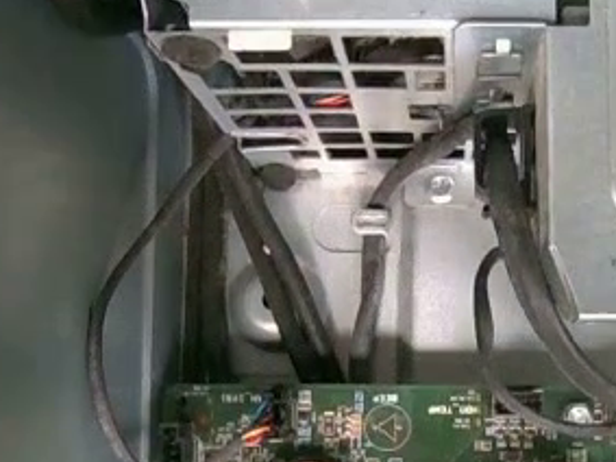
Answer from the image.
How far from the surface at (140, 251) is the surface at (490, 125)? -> 88 millimeters.
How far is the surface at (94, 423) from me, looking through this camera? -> 200 millimeters.
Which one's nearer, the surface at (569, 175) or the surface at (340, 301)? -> The surface at (569, 175).
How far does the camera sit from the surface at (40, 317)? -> 177 millimeters.
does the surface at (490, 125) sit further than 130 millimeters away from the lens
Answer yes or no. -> Yes.
